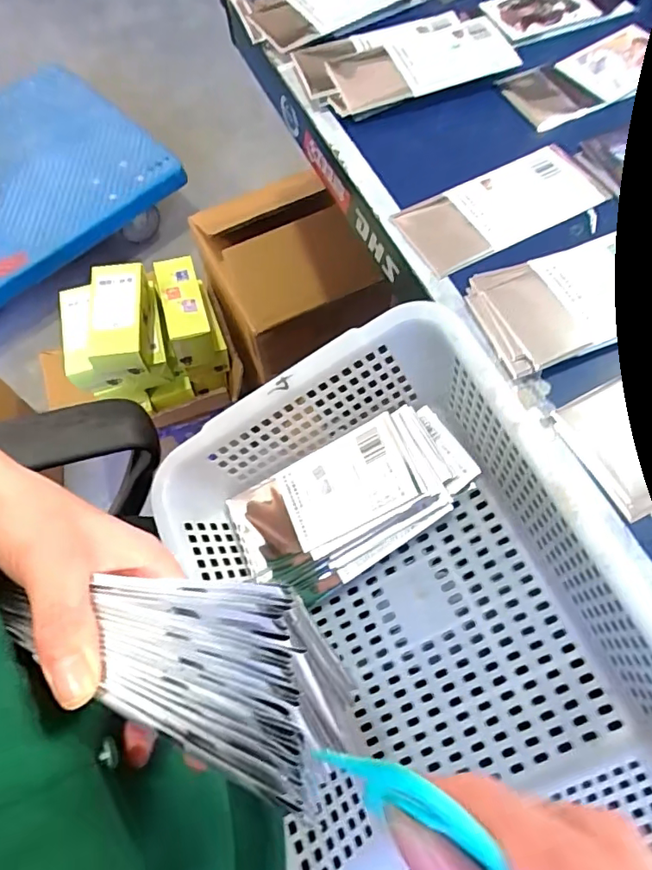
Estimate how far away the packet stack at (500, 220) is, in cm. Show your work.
Edges: (412, 249), (584, 169)
Real size: about 14.4 cm
Apparent size = sqrt((584 - 412)^2 + (249 - 169)^2) = 190 px
Focal length: about 540 px
Depth = focal length * real size / apparent size = 540 * 14.4 / 190 = 40.9 cm
